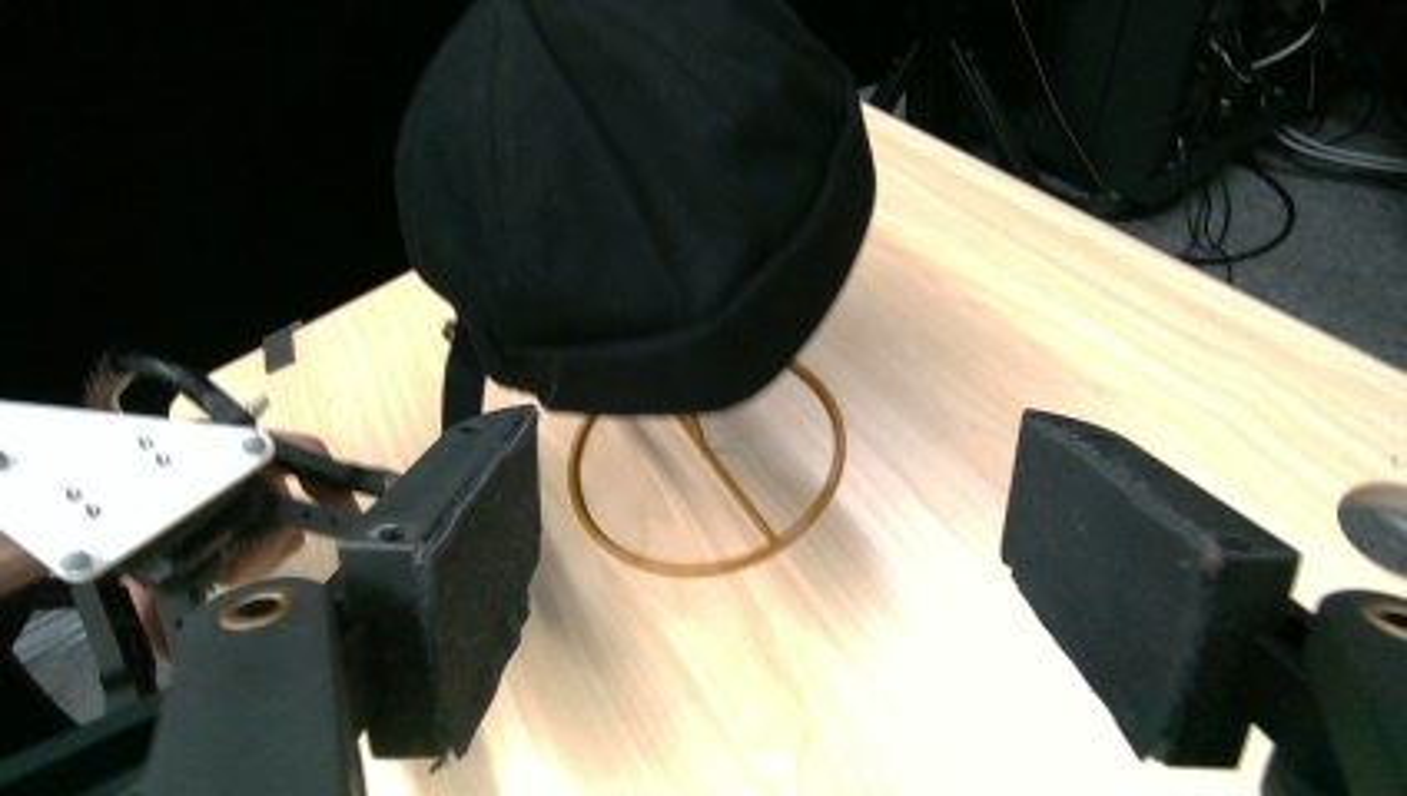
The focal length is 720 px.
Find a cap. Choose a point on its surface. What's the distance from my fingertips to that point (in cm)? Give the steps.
Where the fingertips would meet: pixel (759, 439), depth ≈ 11.2 cm
Cap: pixel (642, 184), depth ≈ 20.5 cm
Ahead = object depth − fingertip depth = 20.5 − 11.2 = 9.3 cm
Right of the fingertips ≈ -2.6 cm
Down from the fingertips ≈ -6.7 cm
Straight-line distance = √(ahead² + right² + down²) = √(9.3² + (-2.6)² + (-6.7)²) = 11.8 cm
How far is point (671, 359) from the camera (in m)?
0.211
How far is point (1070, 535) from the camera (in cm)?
8.6
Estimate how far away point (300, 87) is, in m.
1.009
